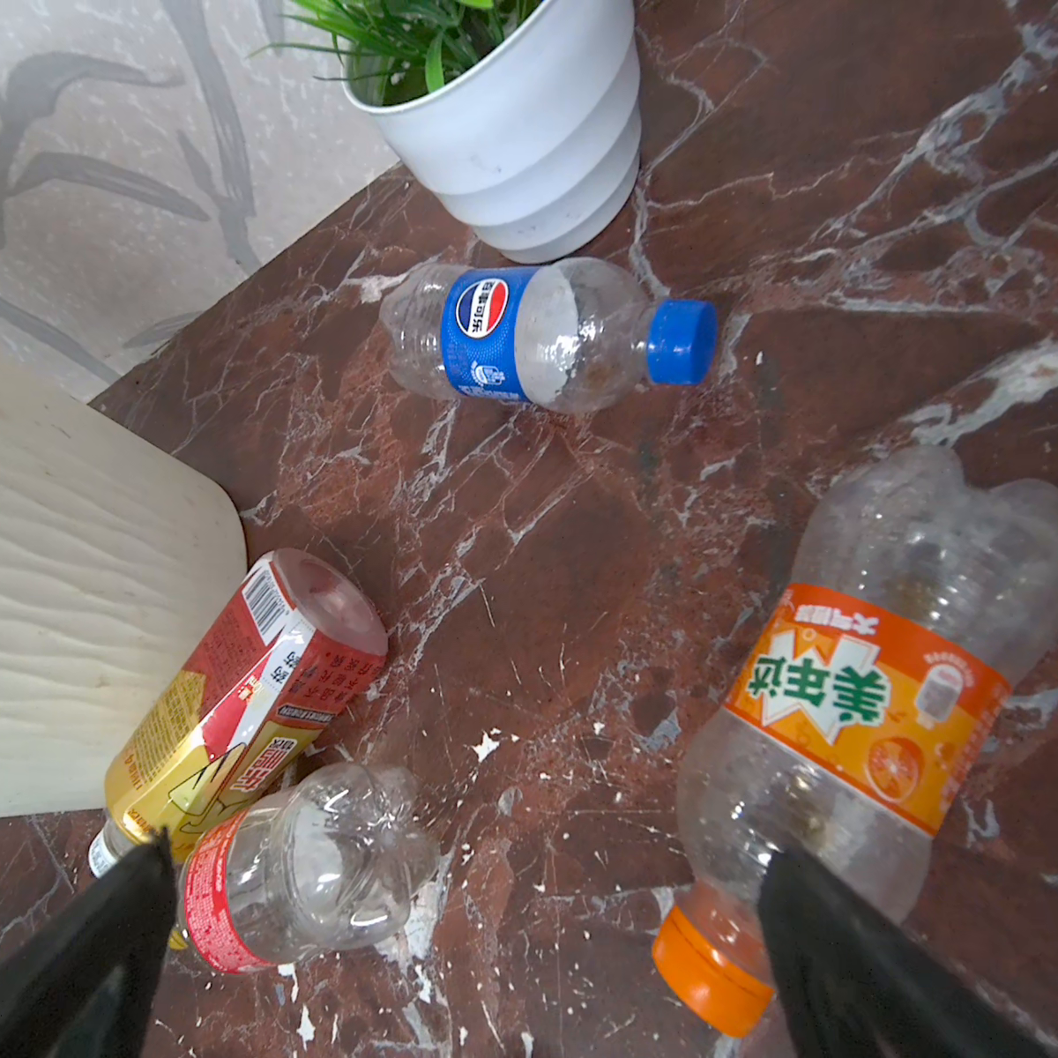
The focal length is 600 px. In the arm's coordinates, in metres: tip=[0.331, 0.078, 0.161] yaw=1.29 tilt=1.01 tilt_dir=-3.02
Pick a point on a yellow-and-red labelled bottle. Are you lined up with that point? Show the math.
Yellow-and-red labelled bottle: pixel (289, 655)
Spot straight below the gripper: (678, 844)
Gap right in the picture ≈ -0.135 m
Gap up in the picture ≈ 0.069 m
Picture right, in the arm's axes = (cos(yaw), sin(yaw)) = (cos(1.29), sin(1.29)) = (0.277, 0.961)
Picture up, in the arm's axes = (-sin(yaw), cos(yaw)) = (-0.961, 0.277)
Move = gap right * picture right + gap up * picture up = -0.135 * (0.277, 0.961) + 0.069 * (-0.961, 0.277) = (-0.104, -0.111) m
New position = tip + move = (0.331, 0.078) + (-0.104, -0.111) = (0.227, -0.033) m
Distance to move = sqrt((-0.104)^2 + (-0.111)^2) = 0.152 m
Lined up (within 0.02 m)? 0.152 >= 0.02, so no
